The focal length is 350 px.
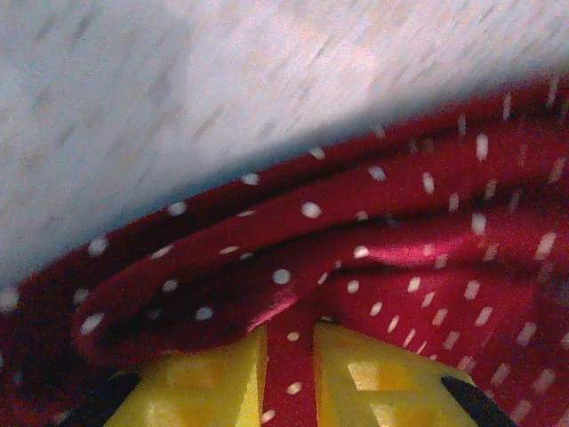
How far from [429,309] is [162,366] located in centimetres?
7.9

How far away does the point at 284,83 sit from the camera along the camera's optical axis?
82 mm

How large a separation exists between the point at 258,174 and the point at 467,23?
76 millimetres

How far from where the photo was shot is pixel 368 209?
0.087 meters

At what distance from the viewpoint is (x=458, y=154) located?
0.093 metres

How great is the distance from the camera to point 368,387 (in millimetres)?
71

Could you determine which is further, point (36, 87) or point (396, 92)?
point (396, 92)

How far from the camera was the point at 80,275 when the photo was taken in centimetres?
7.4

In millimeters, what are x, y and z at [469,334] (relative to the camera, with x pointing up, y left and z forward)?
(-40, -62, 115)

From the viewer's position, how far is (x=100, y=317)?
0.070m

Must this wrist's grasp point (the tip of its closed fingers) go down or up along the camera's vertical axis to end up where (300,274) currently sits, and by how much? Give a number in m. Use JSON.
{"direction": "up", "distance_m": 0.020}

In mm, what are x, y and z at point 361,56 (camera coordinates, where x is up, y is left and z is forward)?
(40, -20, 88)

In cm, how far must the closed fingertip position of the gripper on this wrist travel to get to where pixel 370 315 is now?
2.4

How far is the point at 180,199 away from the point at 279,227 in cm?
2.5

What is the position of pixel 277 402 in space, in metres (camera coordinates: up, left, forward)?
(-0.053, 0.002, 0.097)

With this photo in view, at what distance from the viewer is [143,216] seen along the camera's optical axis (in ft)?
0.261

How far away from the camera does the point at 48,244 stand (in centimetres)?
7.3

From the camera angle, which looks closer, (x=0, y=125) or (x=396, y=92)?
(x=0, y=125)

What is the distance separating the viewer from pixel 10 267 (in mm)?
72

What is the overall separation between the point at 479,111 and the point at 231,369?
0.095 m

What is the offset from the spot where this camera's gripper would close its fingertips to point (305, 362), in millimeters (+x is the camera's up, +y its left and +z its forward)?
(-7, -5, 3)

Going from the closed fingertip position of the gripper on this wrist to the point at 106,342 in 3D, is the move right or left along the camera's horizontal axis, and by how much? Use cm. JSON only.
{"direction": "left", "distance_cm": 3.8}

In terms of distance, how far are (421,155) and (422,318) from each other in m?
0.051

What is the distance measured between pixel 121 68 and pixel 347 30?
5.3 centimetres
